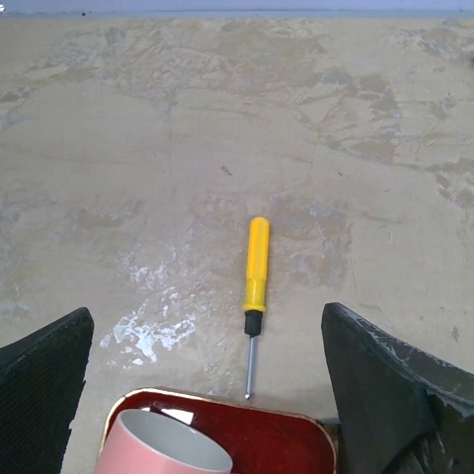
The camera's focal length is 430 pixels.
Operator: side-to-side offset of the yellow screwdriver seen at column 257, row 261 from fingertips
A) 2.8 centimeters right
B) 2.8 centimeters left
Robot: A
Operator: How far do the fingertips need to slide left or right to match up with the salmon pink mug seen at column 159, row 450?
A) 3.6 centimeters left
B) 3.6 centimeters right
Robot: A
Operator: What distance along the pointing axis separates the jaws from the yellow screwdriver seen at column 257, row 261?
A) 14.2 centimeters
B) 4.1 centimeters
C) 6.2 centimeters
D) 9.4 centimeters
Robot: A
Operator: Along the tool's pointing axis, how far past the tip is the red tray seen at column 281, row 438?
A) 2.1 centimeters
B) 1.0 centimeters
Robot: A
